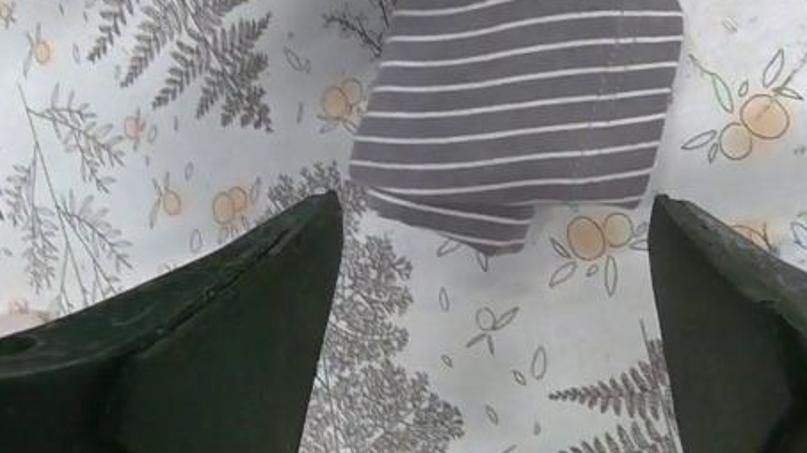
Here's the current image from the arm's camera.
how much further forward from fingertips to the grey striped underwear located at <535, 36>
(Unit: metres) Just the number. 0.059
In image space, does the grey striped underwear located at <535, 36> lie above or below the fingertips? above
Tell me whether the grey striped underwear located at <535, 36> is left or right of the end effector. right
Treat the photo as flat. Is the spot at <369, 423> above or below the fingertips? below
